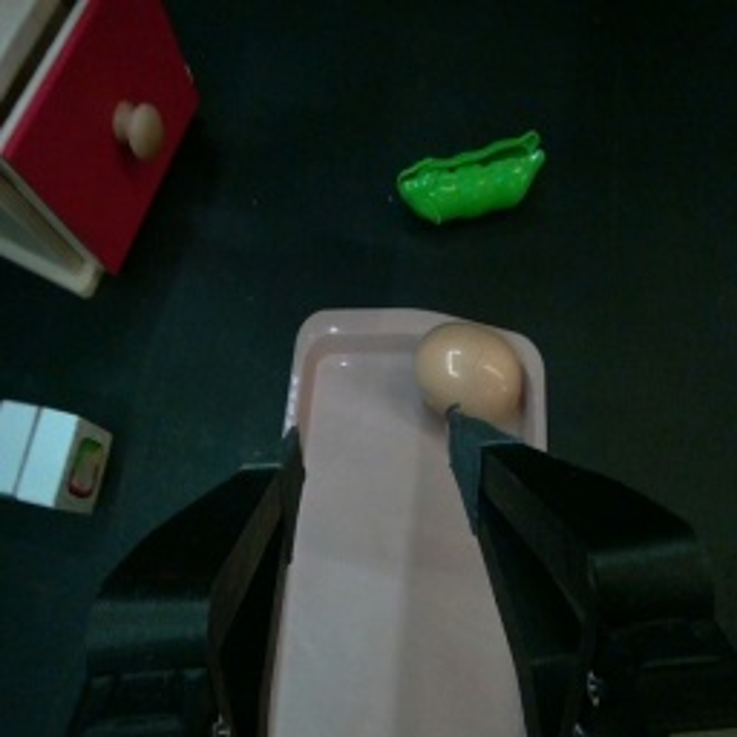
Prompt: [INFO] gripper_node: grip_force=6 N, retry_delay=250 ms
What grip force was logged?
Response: The logged grip force was 6 N.

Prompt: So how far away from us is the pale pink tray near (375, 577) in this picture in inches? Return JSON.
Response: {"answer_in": 9.9}

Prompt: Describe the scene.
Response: Two dark gripper fingers reach over a pale tray that holds a smooth, egg-like object, all on a dark surface. A bright green pod lies beyond the tray. On the left are a red panel with a round knob and a small white block-like item.

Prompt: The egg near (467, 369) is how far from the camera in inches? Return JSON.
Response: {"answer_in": 9.5}

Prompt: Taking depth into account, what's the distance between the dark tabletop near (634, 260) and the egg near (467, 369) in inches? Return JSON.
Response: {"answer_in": 5.8}

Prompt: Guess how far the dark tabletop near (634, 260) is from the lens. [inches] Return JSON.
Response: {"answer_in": 11.7}

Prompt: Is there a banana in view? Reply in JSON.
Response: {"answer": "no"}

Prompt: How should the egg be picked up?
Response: Grip it gently around its sides, since its smooth, rounded surface could slip or roll.

